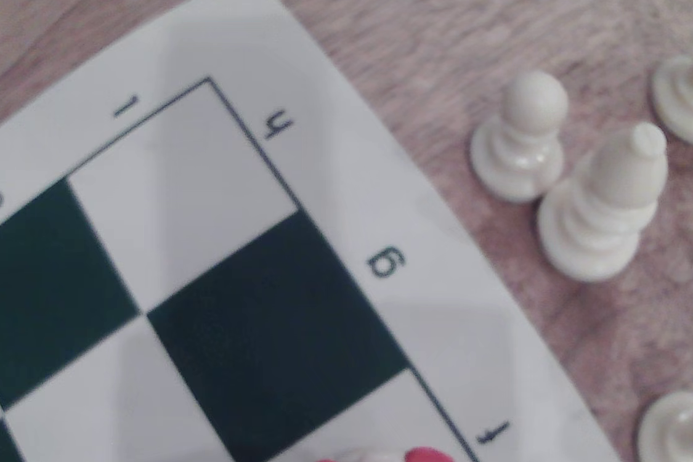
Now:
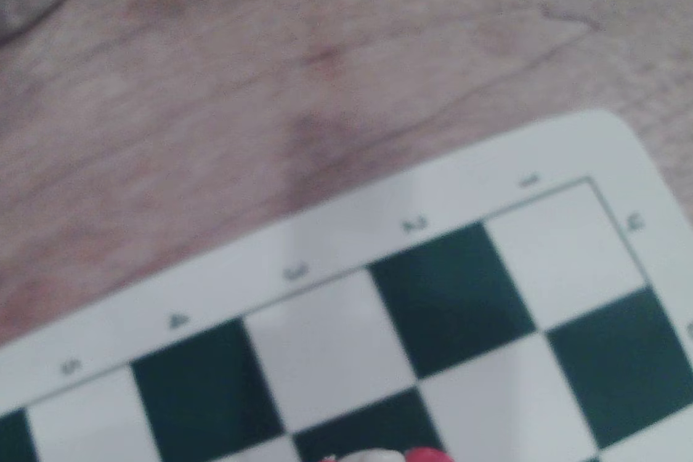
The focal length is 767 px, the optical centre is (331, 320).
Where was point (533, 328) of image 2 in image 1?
[133, 312]
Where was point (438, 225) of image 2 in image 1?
[14, 199]
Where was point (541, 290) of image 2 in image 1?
[144, 252]
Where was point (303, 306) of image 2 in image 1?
out of view
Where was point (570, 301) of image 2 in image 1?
[185, 258]
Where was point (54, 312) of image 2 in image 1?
out of view
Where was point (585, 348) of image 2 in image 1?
[210, 323]
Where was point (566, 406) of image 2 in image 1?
[192, 411]
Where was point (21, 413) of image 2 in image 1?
out of view
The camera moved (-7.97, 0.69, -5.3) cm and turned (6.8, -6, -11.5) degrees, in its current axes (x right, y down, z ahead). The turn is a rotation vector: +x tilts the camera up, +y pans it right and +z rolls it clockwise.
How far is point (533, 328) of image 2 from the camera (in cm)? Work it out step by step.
Match in image 1: (133, 312)
Lens distortion: small
Without the rotation = (133, 312) rotated by (-6.8, 6, 11.5) degrees = (212, 371)
Parallax in x = 212 − 533 = -321 px
Pixels from centre = 212 − 331 = -119 px
Depth = (focal length × move right − pixels from centre × move ahead) / parallax = (767 × (-7.97) − (-119) × (-5.3)) / (-321) = (-6112.99 − 630.7) / (-321) = -6743.69 / (-321) = 21.0 cm
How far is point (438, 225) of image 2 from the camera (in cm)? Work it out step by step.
Match in image 1: (14, 199)
Lens distortion: too large to triangulate
Estimated depth ≈ 21.9 cm
